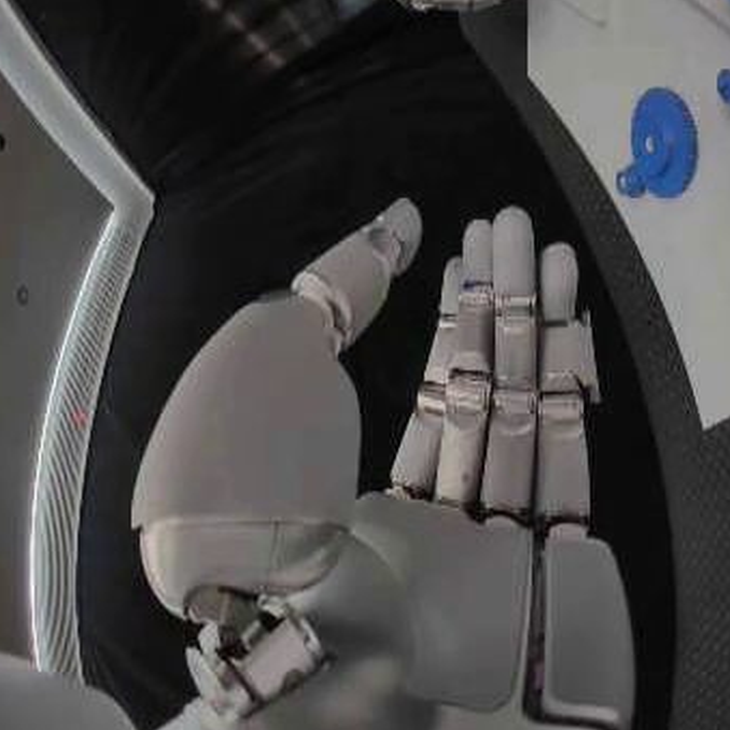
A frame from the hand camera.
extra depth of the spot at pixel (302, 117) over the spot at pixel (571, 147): 78.0 cm
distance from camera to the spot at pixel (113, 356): 113.9 cm
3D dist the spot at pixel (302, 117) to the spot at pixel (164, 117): 70.8 cm
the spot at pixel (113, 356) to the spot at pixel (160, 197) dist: 75.9 cm
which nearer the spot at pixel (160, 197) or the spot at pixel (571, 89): The spot at pixel (571, 89)
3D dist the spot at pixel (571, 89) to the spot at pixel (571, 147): 5.8 cm
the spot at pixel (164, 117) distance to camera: 100.2 cm
